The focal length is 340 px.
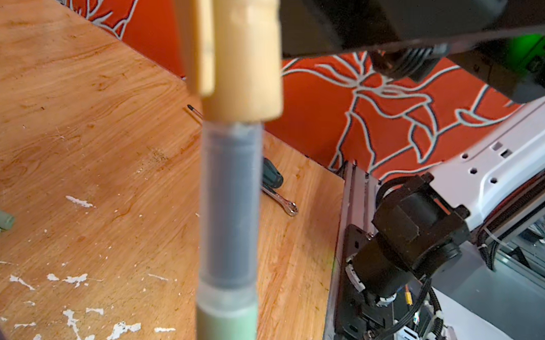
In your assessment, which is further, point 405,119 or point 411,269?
point 405,119

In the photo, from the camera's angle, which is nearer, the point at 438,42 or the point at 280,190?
the point at 438,42

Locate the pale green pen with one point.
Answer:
(226, 333)

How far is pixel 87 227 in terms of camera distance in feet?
1.057

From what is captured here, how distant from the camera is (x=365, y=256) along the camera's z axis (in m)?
0.451

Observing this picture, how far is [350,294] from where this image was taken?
1.445 feet

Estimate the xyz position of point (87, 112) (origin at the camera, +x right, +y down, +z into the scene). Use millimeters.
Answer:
(-261, -76, 451)

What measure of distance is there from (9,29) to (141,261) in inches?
18.02

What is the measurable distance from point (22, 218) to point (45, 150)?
101 mm

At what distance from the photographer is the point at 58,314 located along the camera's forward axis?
25.1 cm

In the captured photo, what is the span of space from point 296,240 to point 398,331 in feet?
0.504

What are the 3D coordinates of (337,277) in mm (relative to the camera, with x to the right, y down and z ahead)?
(81, 132, 464)

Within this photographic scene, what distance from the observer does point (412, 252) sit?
388mm

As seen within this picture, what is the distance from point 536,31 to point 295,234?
0.412 meters

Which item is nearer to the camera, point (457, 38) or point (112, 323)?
point (457, 38)

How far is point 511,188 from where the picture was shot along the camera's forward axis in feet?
1.264

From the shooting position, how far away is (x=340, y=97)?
0.709 metres

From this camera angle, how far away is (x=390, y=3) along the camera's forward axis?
8.1 cm
